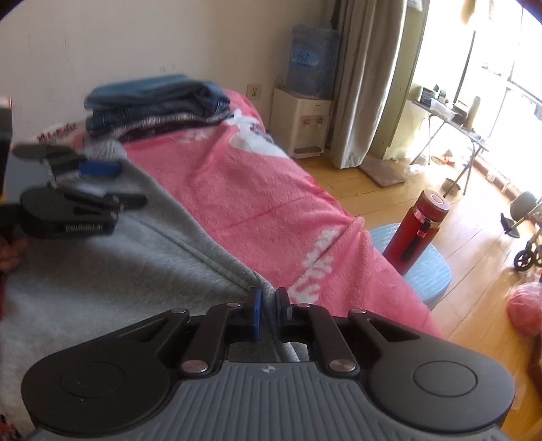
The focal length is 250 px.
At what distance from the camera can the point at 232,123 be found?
15.77 inches

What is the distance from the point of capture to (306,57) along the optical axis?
1019 millimetres

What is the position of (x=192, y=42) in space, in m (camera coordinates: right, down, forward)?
(-0.375, -0.923, 0.927)

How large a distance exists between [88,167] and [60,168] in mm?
40

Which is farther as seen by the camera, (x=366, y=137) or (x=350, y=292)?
(x=366, y=137)

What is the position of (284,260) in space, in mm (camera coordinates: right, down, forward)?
(13, 23, 217)

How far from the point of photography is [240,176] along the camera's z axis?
30.0cm

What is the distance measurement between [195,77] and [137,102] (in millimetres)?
983

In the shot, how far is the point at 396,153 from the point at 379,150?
149mm

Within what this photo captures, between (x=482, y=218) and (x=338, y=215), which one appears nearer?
(x=338, y=215)

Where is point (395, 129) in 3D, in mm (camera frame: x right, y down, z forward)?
(792, -653, 1353)

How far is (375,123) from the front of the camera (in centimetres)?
114.4

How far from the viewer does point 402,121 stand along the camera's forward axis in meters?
1.326

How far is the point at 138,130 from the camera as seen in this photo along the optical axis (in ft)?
1.094

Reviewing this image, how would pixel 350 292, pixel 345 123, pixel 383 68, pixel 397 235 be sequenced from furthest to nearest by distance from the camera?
pixel 345 123 > pixel 383 68 > pixel 397 235 > pixel 350 292

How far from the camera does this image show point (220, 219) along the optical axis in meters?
0.247

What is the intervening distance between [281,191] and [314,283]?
0.124m

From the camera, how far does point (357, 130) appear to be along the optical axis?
1.205 metres

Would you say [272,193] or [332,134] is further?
[332,134]

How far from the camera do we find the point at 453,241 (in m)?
1.066

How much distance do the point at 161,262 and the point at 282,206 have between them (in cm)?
14.7

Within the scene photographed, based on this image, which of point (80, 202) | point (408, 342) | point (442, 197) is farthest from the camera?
point (442, 197)

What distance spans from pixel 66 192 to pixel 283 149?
134.3 centimetres
